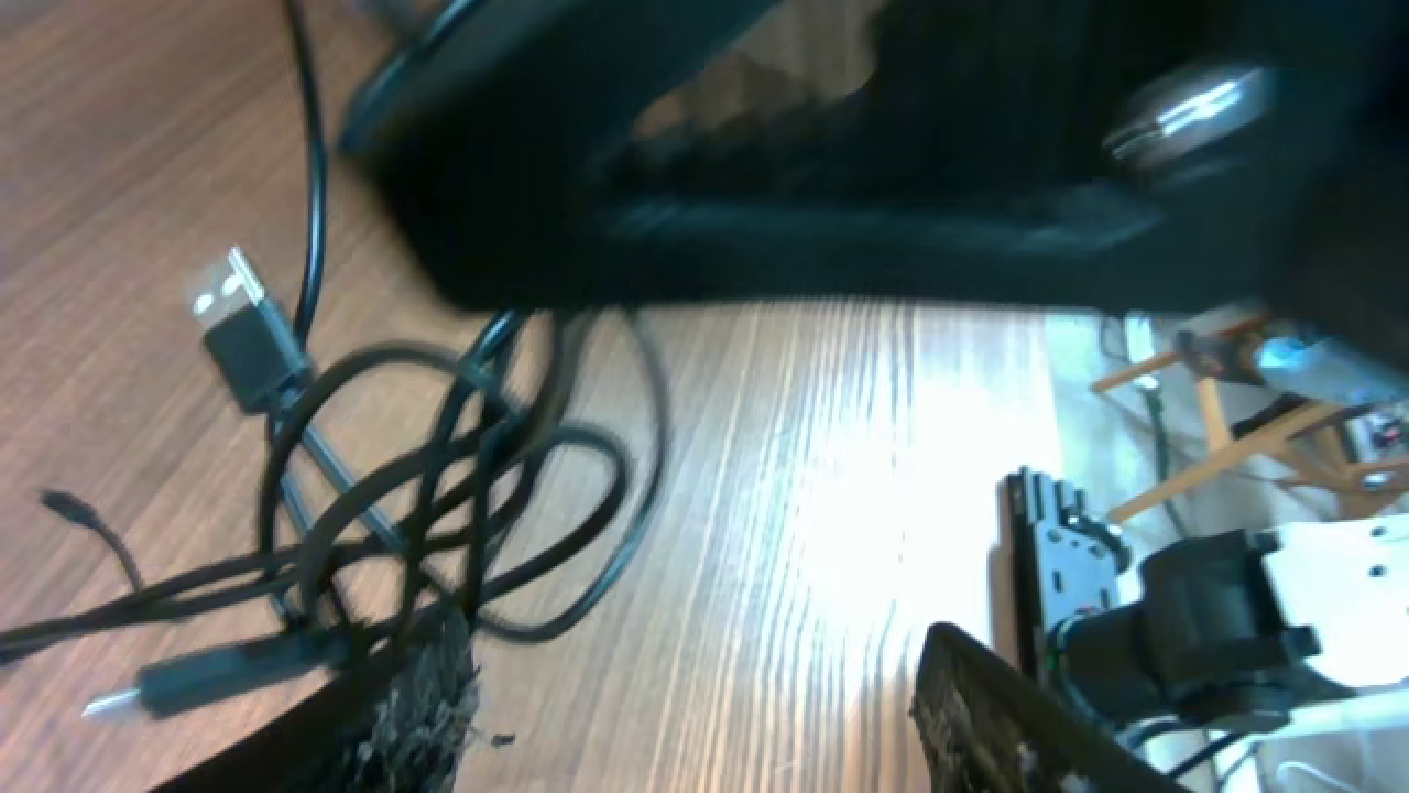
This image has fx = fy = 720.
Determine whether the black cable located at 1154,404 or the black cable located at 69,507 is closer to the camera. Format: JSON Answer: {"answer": "black cable located at 69,507"}
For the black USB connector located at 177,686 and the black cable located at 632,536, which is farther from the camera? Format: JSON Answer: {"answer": "black cable"}
